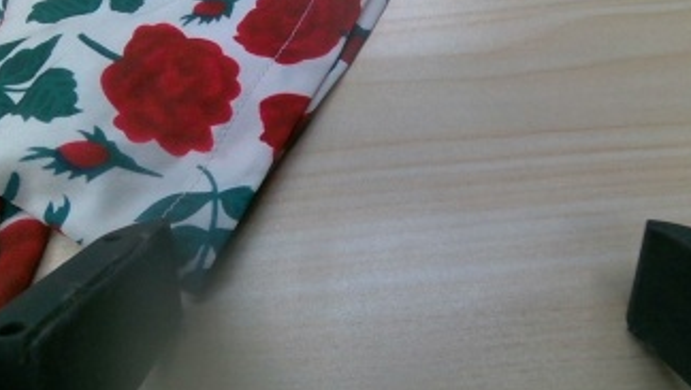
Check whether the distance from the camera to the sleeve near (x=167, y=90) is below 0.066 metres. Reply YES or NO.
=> NO
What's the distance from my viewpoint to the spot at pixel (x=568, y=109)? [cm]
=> I'd say 11.9 centimetres.
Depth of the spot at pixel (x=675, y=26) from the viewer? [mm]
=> 131 millimetres, roughly.
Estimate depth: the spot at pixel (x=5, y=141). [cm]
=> Close to 10.3 centimetres.
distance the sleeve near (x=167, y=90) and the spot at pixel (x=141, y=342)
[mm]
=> My estimate is 64 millimetres.
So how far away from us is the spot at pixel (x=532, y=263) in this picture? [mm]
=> The spot at pixel (x=532, y=263) sits about 100 millimetres away.
